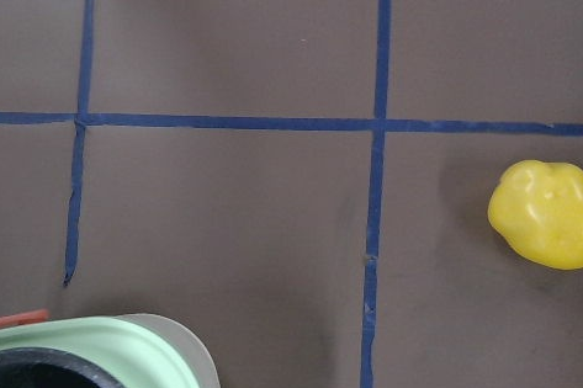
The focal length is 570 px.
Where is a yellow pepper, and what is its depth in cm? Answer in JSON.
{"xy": [545, 205], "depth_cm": 39.4}
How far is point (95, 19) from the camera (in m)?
0.480
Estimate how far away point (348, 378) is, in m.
0.450
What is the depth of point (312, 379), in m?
0.453
